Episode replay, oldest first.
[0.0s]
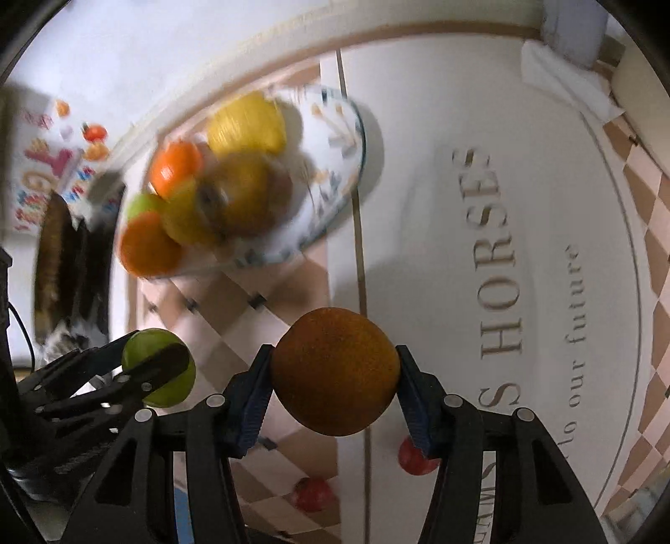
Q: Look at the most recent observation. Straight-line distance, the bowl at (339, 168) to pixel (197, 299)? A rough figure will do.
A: Roughly 7 in
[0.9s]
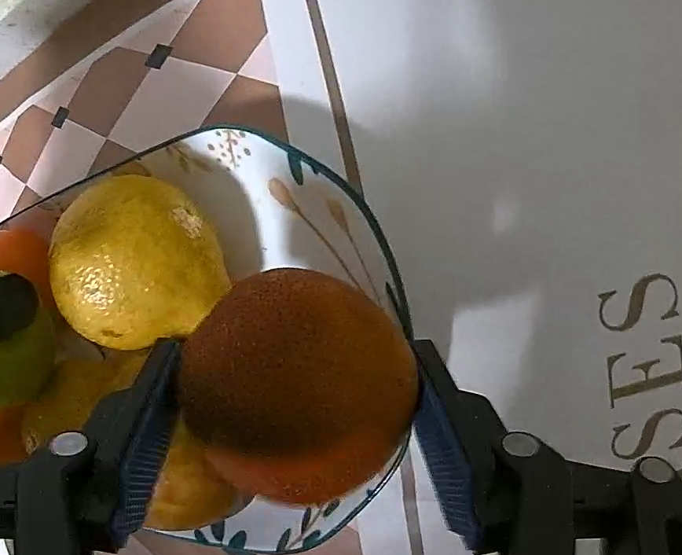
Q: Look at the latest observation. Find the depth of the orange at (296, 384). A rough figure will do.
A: Roughly 3 in
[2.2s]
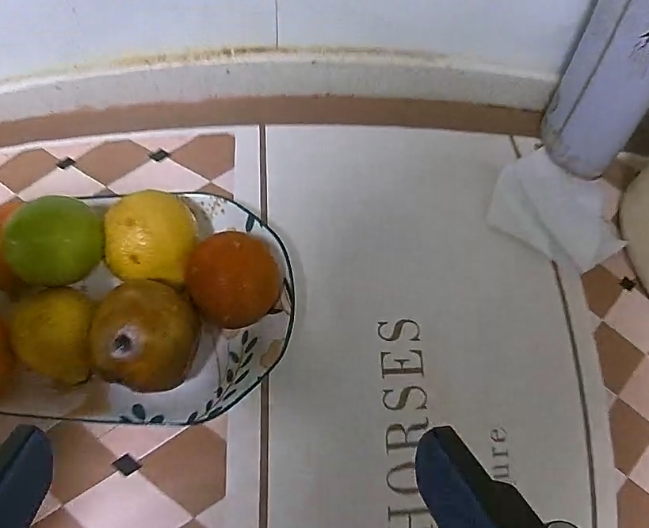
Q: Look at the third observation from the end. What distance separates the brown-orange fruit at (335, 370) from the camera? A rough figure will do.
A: Roughly 3 in
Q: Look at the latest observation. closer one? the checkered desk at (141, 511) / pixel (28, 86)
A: The checkered desk at (141, 511)
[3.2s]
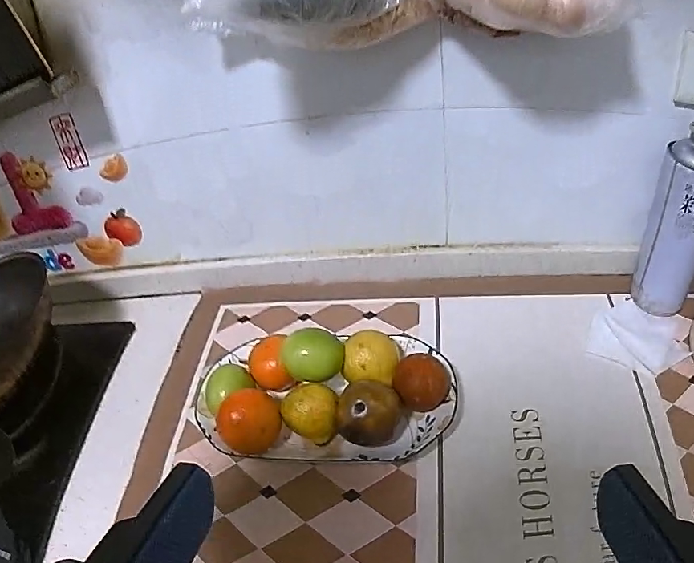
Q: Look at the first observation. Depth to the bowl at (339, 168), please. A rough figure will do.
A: Roughly 6 in
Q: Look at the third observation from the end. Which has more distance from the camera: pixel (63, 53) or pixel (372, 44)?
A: Pixel (63, 53)
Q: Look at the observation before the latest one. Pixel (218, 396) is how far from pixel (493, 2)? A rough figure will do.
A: Roughly 14 in
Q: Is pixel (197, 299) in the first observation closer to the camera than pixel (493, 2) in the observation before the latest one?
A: Yes
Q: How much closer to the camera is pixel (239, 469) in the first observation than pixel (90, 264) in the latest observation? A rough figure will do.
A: 20 in
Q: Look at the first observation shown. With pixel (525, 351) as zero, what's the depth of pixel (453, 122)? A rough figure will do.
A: Roughly 1 in
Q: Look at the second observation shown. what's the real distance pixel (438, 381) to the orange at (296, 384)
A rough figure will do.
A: Roughly 1 in
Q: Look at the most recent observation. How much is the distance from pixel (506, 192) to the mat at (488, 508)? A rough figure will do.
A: Roughly 14 in
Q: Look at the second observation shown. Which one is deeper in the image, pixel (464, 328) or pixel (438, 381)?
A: Pixel (464, 328)
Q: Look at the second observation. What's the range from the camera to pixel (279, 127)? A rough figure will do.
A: Roughly 7 in
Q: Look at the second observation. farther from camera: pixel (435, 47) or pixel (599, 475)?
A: Pixel (435, 47)
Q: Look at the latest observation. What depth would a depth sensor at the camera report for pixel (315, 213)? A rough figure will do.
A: Roughly 24 in
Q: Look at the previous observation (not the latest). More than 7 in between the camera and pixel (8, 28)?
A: Yes
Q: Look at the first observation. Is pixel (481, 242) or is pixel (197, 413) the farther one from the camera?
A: Pixel (481, 242)
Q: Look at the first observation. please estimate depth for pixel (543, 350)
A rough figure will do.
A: Roughly 5 in
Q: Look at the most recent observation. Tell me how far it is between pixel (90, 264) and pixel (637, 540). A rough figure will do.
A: Roughly 31 in
